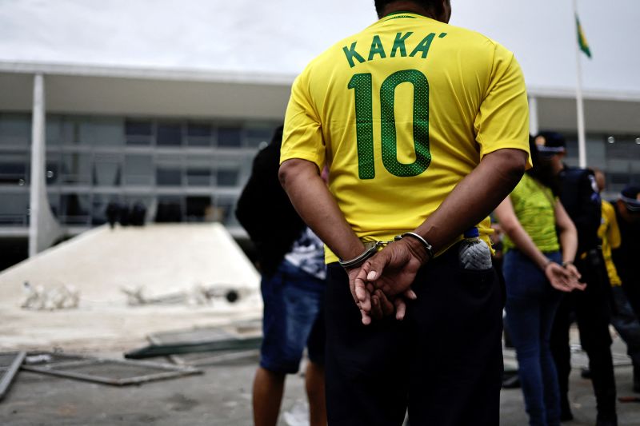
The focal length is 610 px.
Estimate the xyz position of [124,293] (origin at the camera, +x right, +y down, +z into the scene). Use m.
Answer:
(-4.78, 1.98, 15.03)

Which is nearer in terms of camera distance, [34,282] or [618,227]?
[618,227]

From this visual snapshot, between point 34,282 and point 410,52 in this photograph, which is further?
point 34,282

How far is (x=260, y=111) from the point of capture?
3334cm

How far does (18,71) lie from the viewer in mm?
29359

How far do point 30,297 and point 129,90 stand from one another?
20182 millimetres

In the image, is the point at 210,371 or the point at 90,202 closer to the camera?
the point at 210,371

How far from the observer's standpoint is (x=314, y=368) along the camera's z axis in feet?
10.2

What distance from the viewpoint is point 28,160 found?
31.6m

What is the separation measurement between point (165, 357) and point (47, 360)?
3.59 ft

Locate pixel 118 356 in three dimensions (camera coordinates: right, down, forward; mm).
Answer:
(-2199, 1565, 6719)

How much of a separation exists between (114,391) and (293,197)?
11.6ft

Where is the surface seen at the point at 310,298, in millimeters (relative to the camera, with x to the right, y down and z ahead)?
(-48, 413, 2967)

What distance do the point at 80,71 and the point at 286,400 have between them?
29077mm

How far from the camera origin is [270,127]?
3431 cm

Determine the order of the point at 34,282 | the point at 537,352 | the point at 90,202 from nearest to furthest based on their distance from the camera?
the point at 537,352 < the point at 34,282 < the point at 90,202

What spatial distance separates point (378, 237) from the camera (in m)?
1.58

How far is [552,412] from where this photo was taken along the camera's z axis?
3186mm

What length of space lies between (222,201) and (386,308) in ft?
106

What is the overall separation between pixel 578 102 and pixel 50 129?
25382 millimetres

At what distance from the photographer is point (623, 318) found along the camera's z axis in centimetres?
444

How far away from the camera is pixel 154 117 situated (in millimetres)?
33000

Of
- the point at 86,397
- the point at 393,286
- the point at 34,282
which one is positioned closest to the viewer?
the point at 393,286
